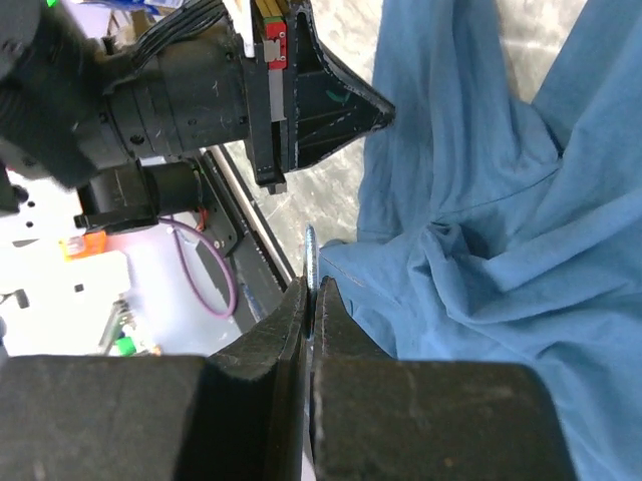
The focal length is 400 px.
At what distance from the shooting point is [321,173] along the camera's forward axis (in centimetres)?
35.6

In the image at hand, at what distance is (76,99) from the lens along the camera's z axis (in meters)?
0.153

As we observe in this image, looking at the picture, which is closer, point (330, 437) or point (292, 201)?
point (330, 437)

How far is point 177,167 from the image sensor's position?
46.5cm

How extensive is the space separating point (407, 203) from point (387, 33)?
121 mm

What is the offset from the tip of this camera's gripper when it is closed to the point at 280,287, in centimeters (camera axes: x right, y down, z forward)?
(-4.9, 3.6, 29.0)

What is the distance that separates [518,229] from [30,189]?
0.398 meters

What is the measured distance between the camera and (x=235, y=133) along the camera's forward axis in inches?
7.71

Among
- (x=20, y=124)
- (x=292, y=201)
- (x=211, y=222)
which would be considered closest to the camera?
(x=20, y=124)

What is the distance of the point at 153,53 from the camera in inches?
6.58

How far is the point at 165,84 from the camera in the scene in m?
0.170

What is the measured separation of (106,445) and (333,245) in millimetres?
305

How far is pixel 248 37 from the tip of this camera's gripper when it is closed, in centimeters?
10.1

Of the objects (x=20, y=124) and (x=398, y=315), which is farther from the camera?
(x=398, y=315)

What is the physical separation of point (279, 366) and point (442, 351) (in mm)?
228

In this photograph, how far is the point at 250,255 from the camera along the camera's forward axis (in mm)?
463

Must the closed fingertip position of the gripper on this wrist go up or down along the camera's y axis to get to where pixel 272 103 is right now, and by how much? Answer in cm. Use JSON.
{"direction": "up", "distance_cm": 8.0}

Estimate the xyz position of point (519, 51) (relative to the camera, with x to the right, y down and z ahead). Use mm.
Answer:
(109, -108, 225)

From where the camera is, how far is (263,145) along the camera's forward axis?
7.75 inches

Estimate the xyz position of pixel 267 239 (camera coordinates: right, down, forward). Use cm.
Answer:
(-6.9, 0.2, 44.5)

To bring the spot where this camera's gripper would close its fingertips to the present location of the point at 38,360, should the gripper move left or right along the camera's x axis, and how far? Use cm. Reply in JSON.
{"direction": "left", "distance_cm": 2.0}

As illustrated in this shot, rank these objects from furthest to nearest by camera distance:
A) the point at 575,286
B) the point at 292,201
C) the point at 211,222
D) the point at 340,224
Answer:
the point at 211,222
the point at 292,201
the point at 340,224
the point at 575,286

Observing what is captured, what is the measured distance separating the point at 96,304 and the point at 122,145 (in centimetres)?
66.5

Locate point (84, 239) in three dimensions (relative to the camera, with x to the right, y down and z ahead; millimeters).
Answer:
(-484, 3, 775)

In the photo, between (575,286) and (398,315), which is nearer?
(575,286)

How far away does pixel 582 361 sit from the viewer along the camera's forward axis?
0.228 m

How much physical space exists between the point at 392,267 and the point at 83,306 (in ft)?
2.154
